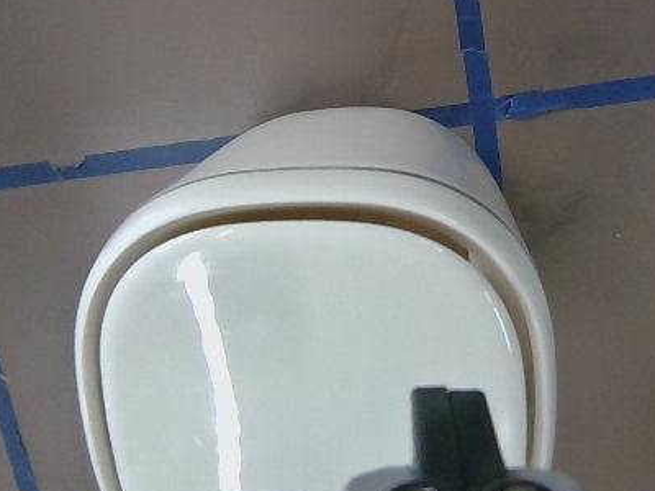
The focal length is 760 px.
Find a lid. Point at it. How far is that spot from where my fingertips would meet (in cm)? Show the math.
Where the fingertips would meet: at (449, 441), depth ≈ 16.0 cm
Lid: at (266, 346), depth ≈ 19.5 cm
Ahead = object depth - fingertip depth = 19.5 - 16.0 = 3.5 cm
Right of the fingertips ≈ -4.5 cm
Down from the fingertips ≈ -1.1 cm
Total distance = sqrt(ahead^2 + right^2 + down^2) = sqrt(3.5^2 + (-4.5)^2 + (-1.1)^2) = 5.8 cm
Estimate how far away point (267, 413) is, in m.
0.201
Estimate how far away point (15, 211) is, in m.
0.337
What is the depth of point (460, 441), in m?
0.134
